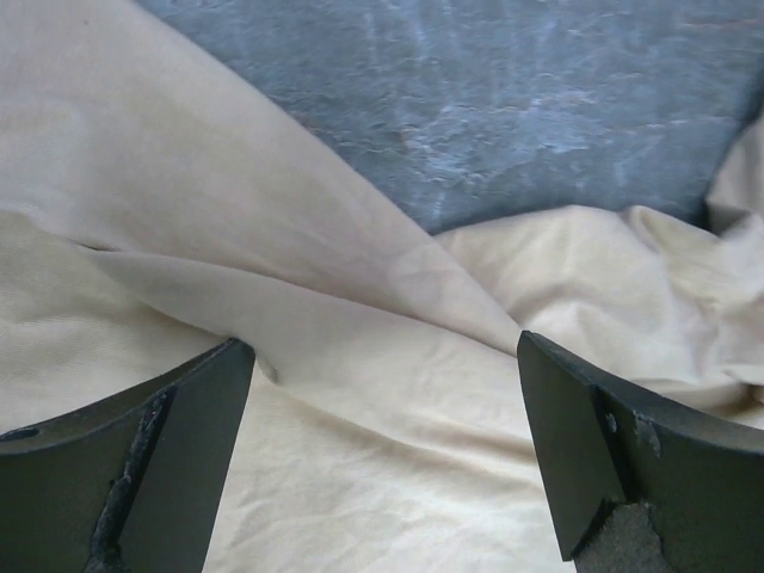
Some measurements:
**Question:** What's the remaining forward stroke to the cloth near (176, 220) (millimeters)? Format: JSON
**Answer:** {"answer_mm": 44}

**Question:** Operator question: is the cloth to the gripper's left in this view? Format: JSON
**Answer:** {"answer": true}

